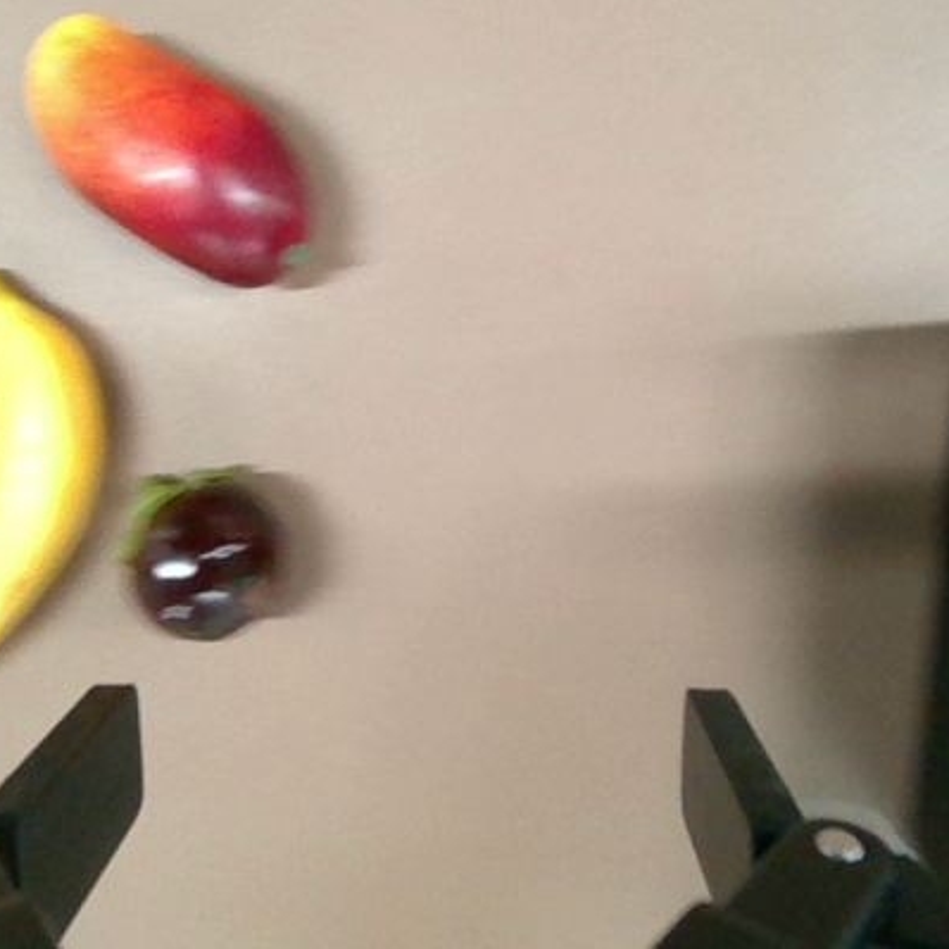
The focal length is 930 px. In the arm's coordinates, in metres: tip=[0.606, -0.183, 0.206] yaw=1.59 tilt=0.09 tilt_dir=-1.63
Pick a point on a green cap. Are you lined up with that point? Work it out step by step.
Green cap: pixel (151, 500)
Spot straight below the gripper: (492, 500)
Error right in the picture ≈ -0.131 m
Error up in the picture ≈ 0.006 m
Picture right, in the arm's axes = (cos(yaw), sin(yaw)) = (cos(1.59), sin(1.59)) = (-0.019, 1.000)
Picture up, in the arm's axes = (-sin(yaw), cos(yaw)) = (-1.000, -0.019)
Move = error right × picture right + error up × picture up = -0.131 × (-0.019, 1.000) + 0.006 × (-1.000, -0.019) = (-0.004, -0.131) m
New position = tip + move = (0.606, -0.183) + (-0.004, -0.131) = (0.602, -0.314) m
Length of the move = √((-0.004)² + (-0.131)²) = 0.131 m
Lined up (within 0.02 m)? 0.131 ≥ 0.02, so no
